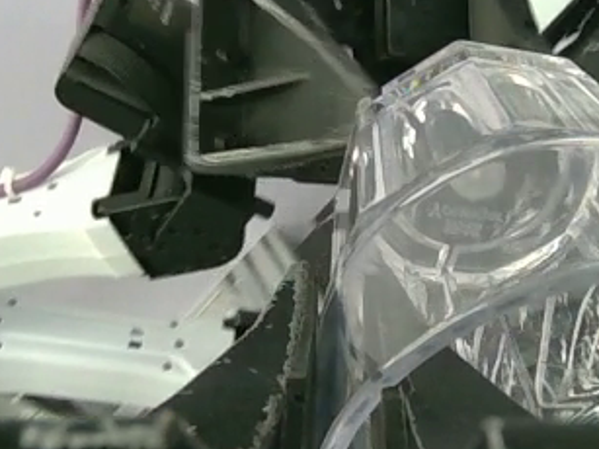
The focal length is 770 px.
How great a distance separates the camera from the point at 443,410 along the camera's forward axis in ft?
0.27

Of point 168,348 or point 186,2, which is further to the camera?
point 168,348

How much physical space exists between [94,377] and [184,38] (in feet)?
0.90

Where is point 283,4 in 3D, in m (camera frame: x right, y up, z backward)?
(-0.005, 0.067, -0.233)

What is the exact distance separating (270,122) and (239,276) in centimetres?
64.5

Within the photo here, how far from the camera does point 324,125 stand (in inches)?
8.44

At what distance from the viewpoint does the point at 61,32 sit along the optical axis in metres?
0.73

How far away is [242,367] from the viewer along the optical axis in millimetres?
97

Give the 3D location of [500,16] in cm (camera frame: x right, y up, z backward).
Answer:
(7.9, 8.1, -29.1)

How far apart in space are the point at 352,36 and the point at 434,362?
0.748 feet

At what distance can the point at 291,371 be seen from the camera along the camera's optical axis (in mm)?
95

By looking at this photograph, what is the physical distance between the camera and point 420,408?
8.2 cm

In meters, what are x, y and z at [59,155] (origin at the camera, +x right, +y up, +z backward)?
(-0.132, 0.039, -0.431)

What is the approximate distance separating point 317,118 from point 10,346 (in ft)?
1.20

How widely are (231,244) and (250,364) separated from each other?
0.31 metres

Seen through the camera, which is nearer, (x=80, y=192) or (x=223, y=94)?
(x=223, y=94)

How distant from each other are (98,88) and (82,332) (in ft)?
0.78

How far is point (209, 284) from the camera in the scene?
896 mm

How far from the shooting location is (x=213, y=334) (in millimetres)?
554

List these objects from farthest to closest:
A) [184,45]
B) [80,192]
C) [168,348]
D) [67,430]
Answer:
1. [168,348]
2. [80,192]
3. [184,45]
4. [67,430]

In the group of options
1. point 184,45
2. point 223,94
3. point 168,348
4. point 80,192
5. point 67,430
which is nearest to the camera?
point 67,430

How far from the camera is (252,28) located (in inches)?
10.03
